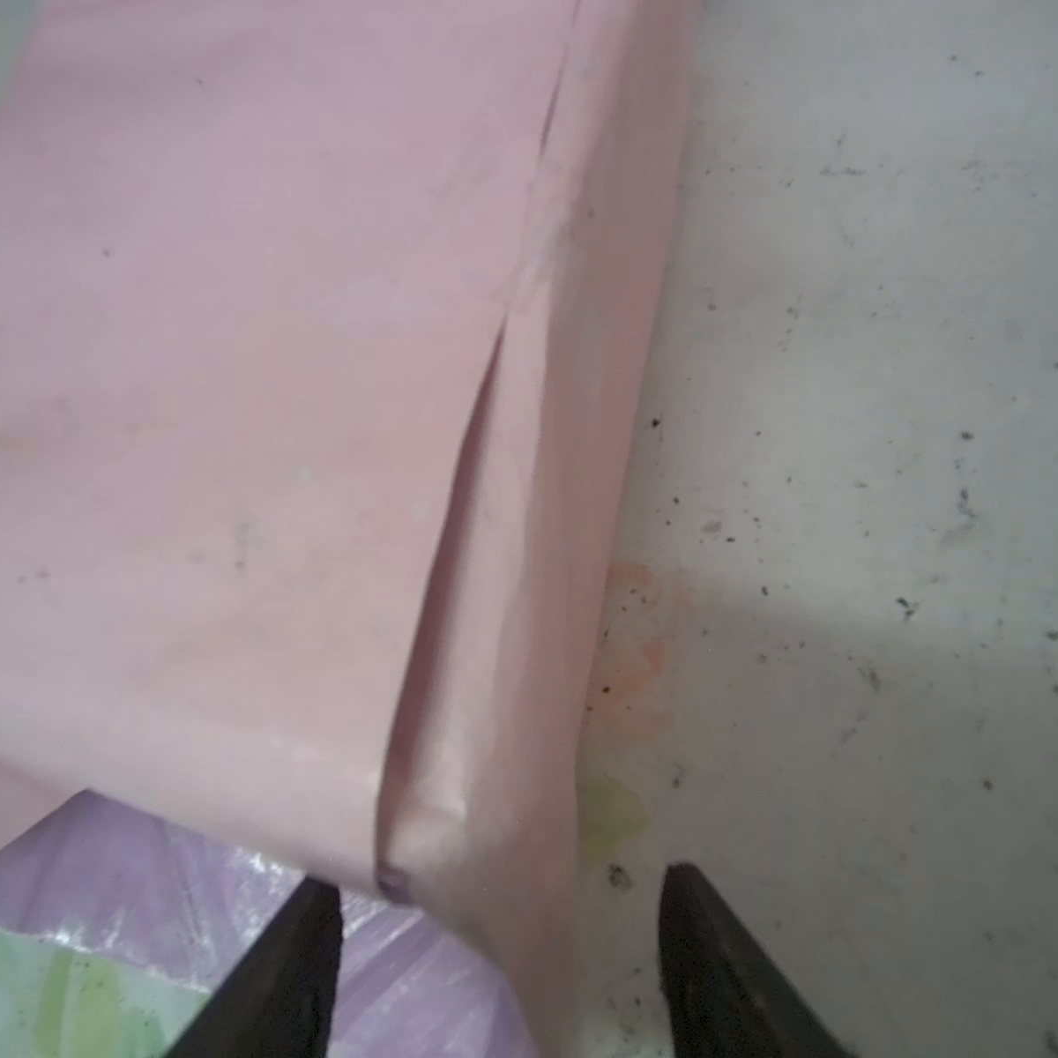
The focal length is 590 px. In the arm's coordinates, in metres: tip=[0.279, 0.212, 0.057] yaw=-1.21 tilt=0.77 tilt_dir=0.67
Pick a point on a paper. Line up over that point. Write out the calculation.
Paper: pixel (249, 406)
Spot straight below the gripper: (551, 845)
Gap right in the image ~ -0.029 m
Gap up in the image ~ 0.069 m
Image right, in the arm's axes = (cos(yaw), sin(yaw)) = (cos(-1.21), sin(-1.21)) = (0.353, -0.936)
Image up, in the arm's axes = (-sin(yaw), cos(yaw)) = (0.936, 0.353)
Move = gap right * image right + gap up * image up = -0.029 * (0.353, -0.936) + 0.069 * (0.936, 0.353) = (0.054, 0.052) m
Target = tip + move = (0.279, 0.212) + (0.054, 0.052) = (0.333, 0.264) m
Distance to move = sqrt(0.054**2 + 0.052**2) = 0.075 m
Lined up before moving (within 0.02 m)? 0.075 >= 0.02, so no
